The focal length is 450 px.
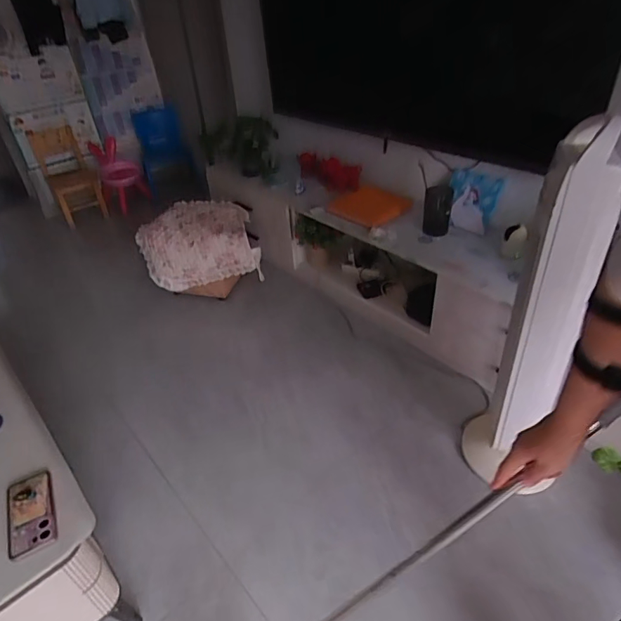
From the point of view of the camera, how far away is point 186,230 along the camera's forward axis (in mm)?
1821

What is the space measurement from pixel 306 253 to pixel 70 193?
1.575 m

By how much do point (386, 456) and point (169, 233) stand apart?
1176 mm

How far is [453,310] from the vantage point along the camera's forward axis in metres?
1.438

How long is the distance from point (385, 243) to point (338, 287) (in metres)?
0.350

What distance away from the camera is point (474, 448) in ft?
4.462

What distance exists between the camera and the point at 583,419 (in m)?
0.515

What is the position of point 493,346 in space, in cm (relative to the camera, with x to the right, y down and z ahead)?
(57.3, 11.3, 141.3)

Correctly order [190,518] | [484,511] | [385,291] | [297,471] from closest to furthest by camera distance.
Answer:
1. [484,511]
2. [190,518]
3. [297,471]
4. [385,291]

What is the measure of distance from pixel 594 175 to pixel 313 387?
44.24 inches

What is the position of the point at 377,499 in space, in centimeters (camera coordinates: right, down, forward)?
(19.4, 54.5, 130.4)

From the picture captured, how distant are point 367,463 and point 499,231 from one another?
89.0cm

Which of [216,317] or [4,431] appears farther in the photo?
[216,317]

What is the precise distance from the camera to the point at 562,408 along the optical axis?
1.775ft

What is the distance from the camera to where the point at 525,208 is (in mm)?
1481

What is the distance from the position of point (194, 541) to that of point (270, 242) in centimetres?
122.9

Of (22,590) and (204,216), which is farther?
(204,216)

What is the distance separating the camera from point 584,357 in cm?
50.3

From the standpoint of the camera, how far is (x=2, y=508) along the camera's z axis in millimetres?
843

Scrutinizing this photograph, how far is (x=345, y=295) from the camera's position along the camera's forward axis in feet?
5.930

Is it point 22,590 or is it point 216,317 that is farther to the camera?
point 216,317

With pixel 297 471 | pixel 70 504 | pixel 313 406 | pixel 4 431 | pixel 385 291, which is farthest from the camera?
pixel 385 291

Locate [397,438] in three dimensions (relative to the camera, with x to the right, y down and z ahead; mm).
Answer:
(290, 425, 1496)
